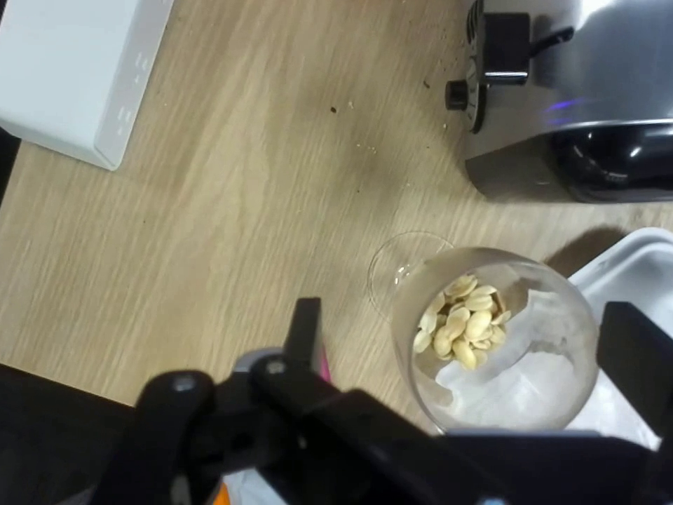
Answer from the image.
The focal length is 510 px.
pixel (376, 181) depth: 0.386 m
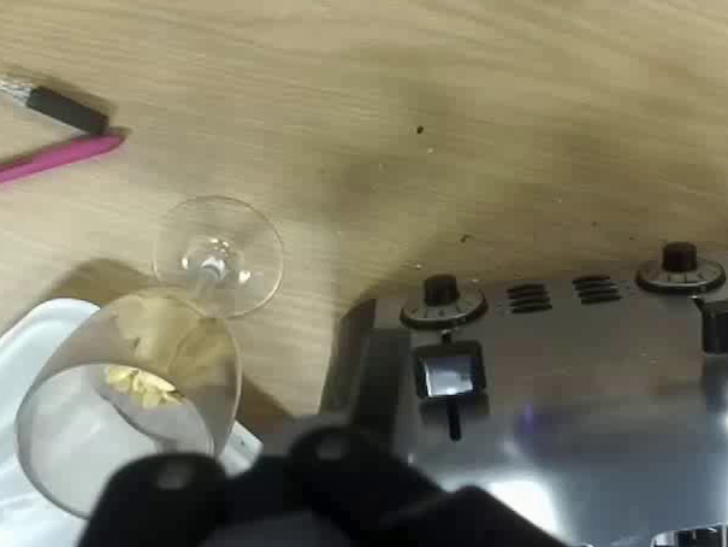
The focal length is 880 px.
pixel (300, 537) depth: 0.115 m
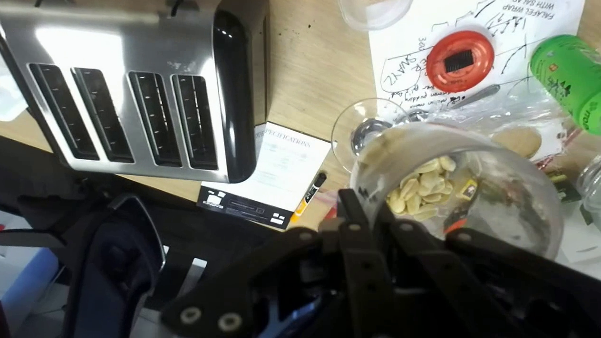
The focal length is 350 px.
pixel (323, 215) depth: 0.780 m
